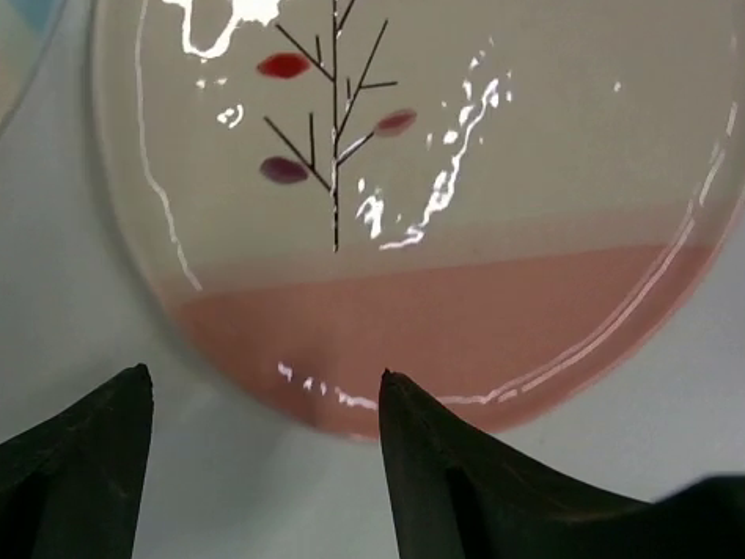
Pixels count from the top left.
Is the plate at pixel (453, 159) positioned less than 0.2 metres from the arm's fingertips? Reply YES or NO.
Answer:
YES.
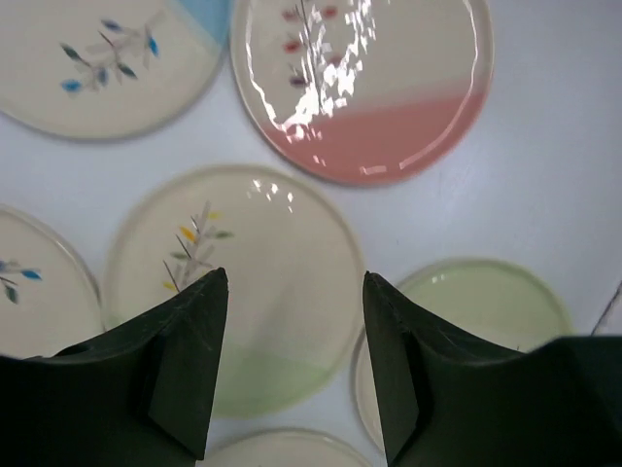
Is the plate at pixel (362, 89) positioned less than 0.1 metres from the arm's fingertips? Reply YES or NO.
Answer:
NO.
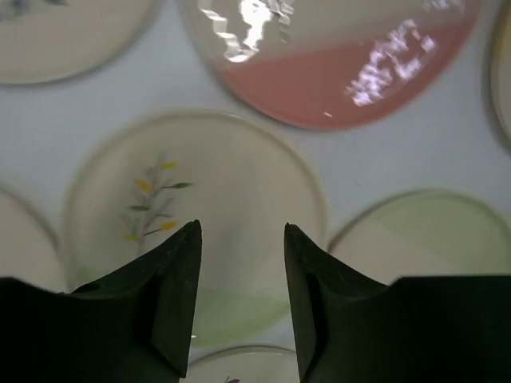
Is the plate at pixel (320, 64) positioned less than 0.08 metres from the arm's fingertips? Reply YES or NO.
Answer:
NO.
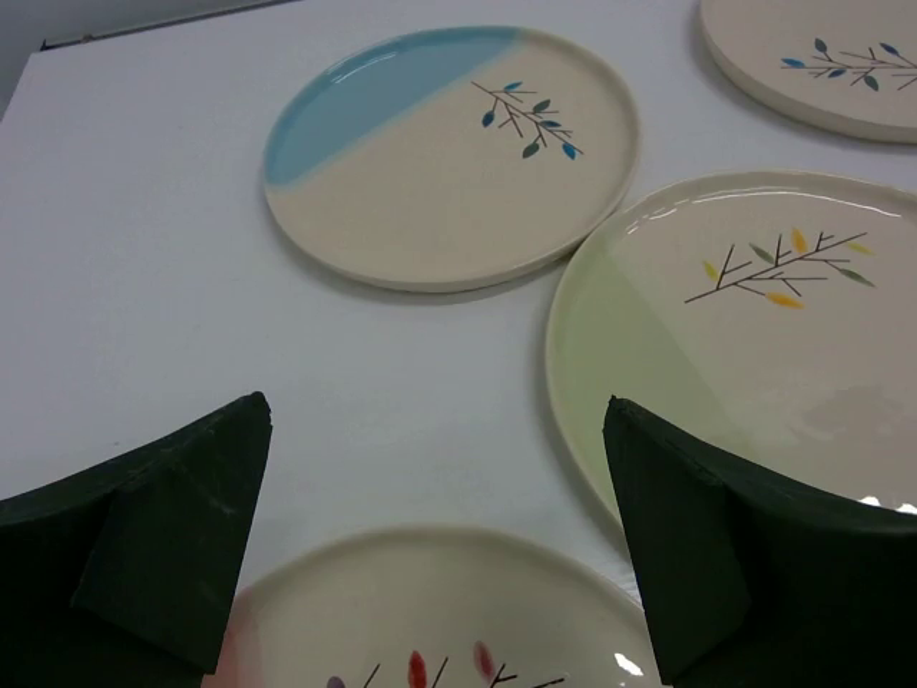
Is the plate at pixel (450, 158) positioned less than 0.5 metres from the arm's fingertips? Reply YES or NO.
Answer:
YES.
